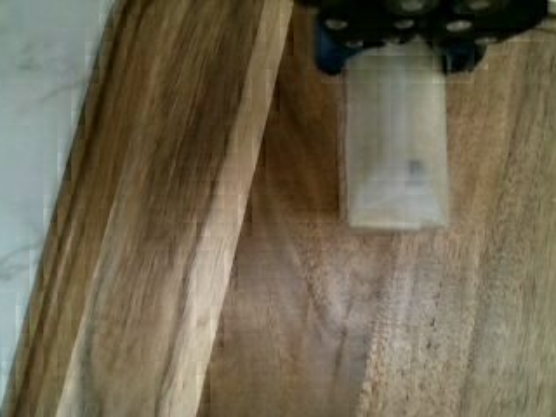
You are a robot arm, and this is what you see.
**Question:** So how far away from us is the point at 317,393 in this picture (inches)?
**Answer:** about 10.0 in

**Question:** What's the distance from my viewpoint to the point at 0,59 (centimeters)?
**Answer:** about 29.1 cm

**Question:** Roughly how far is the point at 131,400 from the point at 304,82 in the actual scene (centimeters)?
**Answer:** about 17.6 cm

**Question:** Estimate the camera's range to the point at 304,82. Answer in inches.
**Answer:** about 10.5 in

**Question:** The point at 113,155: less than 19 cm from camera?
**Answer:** no

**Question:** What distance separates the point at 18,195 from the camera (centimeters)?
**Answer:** about 28.3 cm

